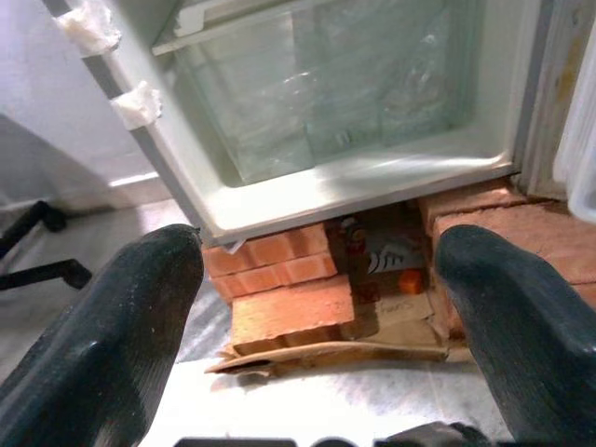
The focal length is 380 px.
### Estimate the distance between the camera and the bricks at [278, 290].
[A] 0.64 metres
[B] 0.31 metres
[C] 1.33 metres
[A]

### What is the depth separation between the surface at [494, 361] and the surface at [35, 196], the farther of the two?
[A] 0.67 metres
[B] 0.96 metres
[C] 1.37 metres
[B]

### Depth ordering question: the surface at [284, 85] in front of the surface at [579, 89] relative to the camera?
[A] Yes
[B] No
[B]

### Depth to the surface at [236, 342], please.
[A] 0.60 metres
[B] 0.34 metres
[A]

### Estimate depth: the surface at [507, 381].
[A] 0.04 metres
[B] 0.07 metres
[B]

